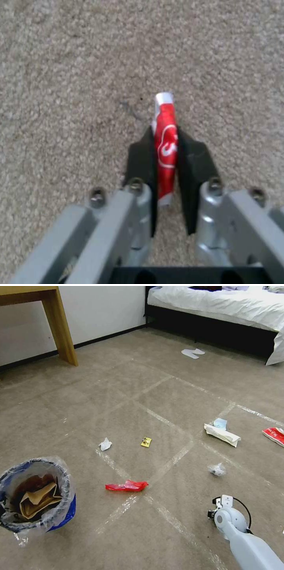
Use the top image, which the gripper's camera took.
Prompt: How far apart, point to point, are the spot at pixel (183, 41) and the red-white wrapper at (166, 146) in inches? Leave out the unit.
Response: 2.4

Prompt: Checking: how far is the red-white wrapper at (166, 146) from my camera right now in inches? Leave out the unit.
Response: 4.3

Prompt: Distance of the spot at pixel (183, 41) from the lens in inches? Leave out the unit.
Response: 5.2

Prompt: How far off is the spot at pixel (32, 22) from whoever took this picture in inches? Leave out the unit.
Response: 5.0

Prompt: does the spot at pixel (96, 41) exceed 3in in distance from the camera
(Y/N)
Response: Y

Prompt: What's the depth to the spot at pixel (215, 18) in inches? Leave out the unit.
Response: 5.3

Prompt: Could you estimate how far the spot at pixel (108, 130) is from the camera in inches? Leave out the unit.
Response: 5.1

